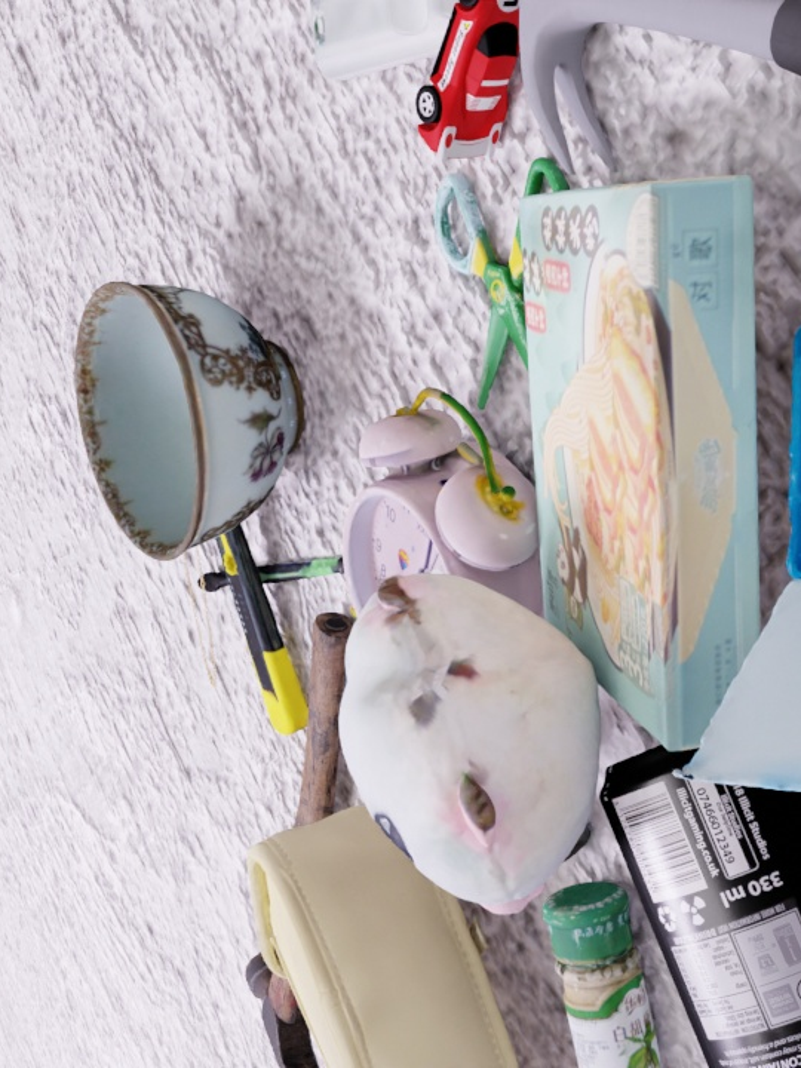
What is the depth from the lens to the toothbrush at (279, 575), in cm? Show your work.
Opposite edges: (199, 583), (342, 564)
Real size across the line of sight: about 9.2 cm
Size in the image = sqrt((342 - 199)^2 + (583 - 564)^2) = 144 px
Focal length: about 1360 px
Distance from the camera = focal length * real size / size in the image = 1360 * 9.2 / 144 = 86.9 cm
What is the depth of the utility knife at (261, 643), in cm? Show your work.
Opposite edges: (229, 531), (295, 732)
Real size across the line of sight: about 13.4 cm
Size in the image = sqrt((295 - 229)^2 + (732 - 531)^2) = 212 px
Distance from the camera = focal length * real size / size in the image = 1360 * 13.4 / 212 = 86.0 cm
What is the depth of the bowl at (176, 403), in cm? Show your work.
Opposite edges: (172, 287), (172, 560)
Real size across the line of sight: about 16.0 cm
Size in the image = 560 - 287 = 273 px
Distance from the camera = focal length * real size / size in the image = 1360 * 16.0 / 273 = 79.7 cm
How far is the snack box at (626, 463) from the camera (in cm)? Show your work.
Opposite edges: (659, 181), (669, 749)
Real size across the line of sight: about 21.6 cm
Size in the image = sqrt((669 - 659)^2 + (749 - 181)^2) = 568 px
Distance from the camera = focal length * real size / size in the image = 1360 * 21.6 / 568 = 51.7 cm
